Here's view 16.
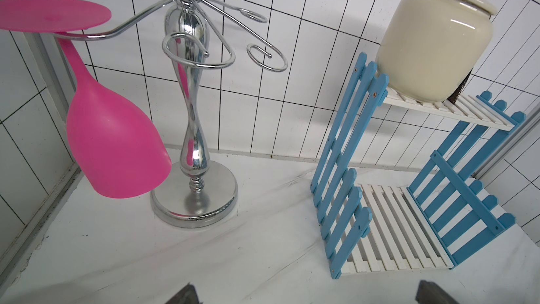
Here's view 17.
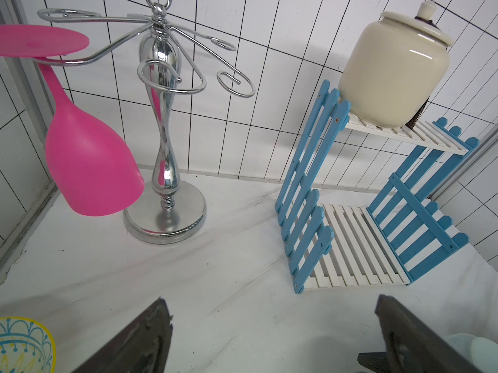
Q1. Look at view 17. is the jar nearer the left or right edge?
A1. Right.

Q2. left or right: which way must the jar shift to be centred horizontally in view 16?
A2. Left.

